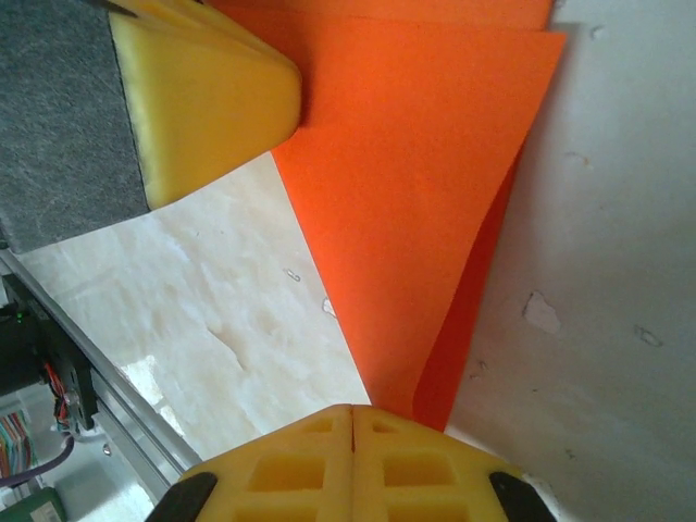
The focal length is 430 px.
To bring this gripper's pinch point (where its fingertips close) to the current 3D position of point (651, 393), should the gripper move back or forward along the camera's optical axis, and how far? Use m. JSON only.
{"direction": "back", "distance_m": 0.025}

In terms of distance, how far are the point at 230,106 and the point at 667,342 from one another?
3.42 inches

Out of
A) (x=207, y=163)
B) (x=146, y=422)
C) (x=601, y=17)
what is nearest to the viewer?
(x=601, y=17)

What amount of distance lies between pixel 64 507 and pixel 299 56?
2.533ft

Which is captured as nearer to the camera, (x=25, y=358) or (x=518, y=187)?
(x=518, y=187)

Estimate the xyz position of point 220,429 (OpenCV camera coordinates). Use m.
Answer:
(-0.056, 0.071, 0.185)

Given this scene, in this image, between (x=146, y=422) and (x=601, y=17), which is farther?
(x=146, y=422)

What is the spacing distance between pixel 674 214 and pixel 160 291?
185mm

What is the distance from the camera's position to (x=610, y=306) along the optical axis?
2.74 inches

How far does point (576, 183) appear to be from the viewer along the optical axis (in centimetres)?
6.8

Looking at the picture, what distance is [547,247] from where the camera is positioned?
74mm

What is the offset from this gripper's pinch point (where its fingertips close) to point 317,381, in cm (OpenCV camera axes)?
(-1.0, -0.1, 3.5)

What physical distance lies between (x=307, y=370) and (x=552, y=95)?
0.098 meters

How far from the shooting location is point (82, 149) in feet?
0.256

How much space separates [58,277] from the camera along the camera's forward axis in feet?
1.011

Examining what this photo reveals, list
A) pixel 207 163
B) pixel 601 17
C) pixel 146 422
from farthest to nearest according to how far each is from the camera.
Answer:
pixel 146 422 > pixel 207 163 > pixel 601 17

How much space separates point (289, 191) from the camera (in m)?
0.111

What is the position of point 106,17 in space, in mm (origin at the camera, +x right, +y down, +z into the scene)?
(-38, -39, 67)

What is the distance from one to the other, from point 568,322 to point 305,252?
67 mm

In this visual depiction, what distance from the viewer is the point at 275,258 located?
12.7 cm

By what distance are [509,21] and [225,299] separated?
12.1 centimetres

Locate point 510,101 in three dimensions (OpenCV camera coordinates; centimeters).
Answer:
(2.7, -2.7, 7.0)

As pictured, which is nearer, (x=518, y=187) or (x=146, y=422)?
(x=518, y=187)

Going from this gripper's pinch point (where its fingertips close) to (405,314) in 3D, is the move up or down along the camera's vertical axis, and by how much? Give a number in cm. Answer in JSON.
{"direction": "up", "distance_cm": 2.4}

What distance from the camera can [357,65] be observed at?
0.088 m

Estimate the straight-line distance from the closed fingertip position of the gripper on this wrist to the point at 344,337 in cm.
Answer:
2.8

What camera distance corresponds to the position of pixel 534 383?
8.2 centimetres
